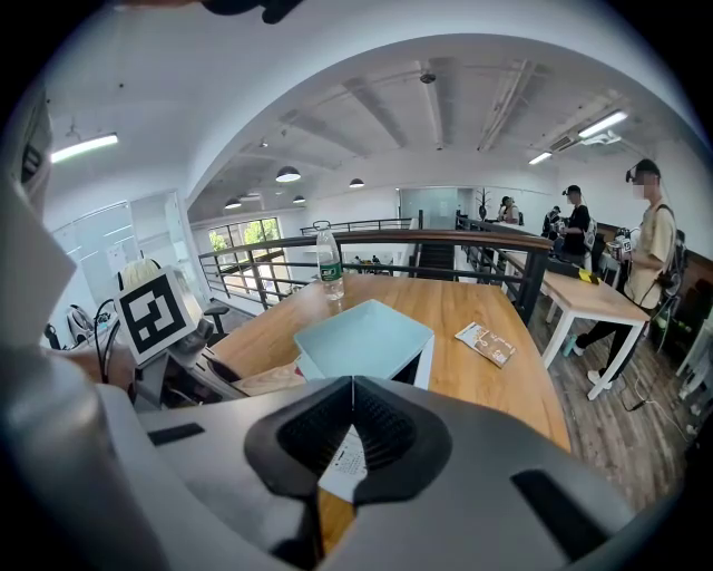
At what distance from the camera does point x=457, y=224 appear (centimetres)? 484.3 centimetres
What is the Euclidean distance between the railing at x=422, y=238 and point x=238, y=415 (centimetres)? 96.4 centimetres
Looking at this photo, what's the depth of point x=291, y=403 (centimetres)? 6.2 centimetres
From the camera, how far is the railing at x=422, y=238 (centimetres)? 85.3 centimetres
